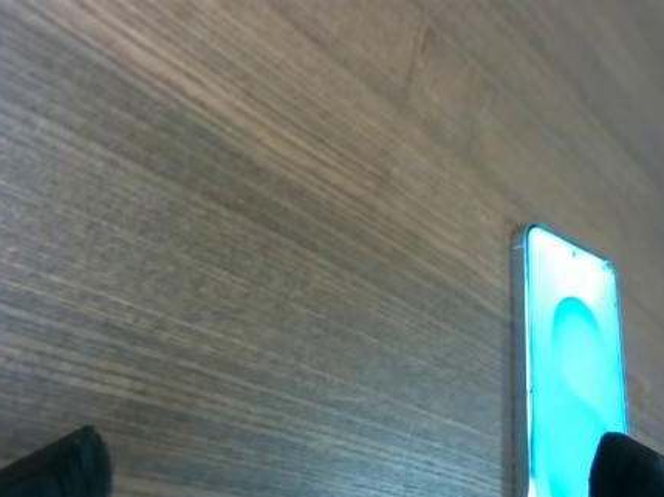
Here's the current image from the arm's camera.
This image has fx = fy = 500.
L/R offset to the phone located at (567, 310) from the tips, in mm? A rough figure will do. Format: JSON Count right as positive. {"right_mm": 89}
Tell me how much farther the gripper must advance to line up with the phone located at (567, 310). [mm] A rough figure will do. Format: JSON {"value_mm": 113}
